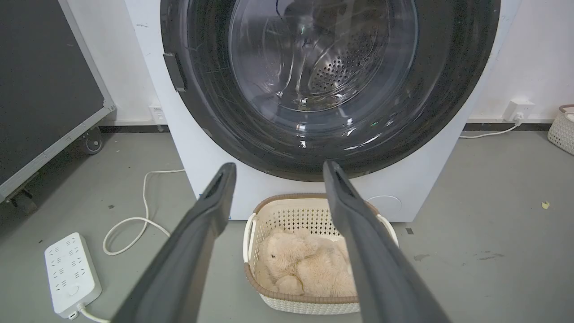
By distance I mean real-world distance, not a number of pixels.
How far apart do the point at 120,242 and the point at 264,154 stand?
551 millimetres

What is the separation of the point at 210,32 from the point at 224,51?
37mm

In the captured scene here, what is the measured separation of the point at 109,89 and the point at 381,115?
1.20 m

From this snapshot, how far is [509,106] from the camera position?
94.4 cm

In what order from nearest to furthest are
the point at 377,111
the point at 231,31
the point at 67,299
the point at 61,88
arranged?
the point at 231,31 < the point at 377,111 < the point at 67,299 < the point at 61,88

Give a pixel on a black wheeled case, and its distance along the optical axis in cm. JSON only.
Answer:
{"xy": [45, 90], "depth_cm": 72.9}

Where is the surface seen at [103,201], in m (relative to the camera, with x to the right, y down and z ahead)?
(-0.655, 0.161, 0.773)

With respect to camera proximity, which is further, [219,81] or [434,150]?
[434,150]

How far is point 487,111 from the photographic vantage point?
0.97m

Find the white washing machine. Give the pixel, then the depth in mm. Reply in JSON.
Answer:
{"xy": [417, 179], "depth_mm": 512}

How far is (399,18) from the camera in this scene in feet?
1.11

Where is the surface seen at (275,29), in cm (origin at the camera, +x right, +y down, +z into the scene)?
(-1.8, -21.5, 36.9)

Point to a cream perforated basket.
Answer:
(251,233)

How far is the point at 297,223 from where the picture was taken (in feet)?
1.92

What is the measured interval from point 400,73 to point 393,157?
152mm

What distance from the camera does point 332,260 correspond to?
0.46m

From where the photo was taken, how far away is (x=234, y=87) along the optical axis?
401 millimetres

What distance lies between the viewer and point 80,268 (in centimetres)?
54.6

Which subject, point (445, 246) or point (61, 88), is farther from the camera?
point (61, 88)

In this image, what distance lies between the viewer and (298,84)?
0.43m
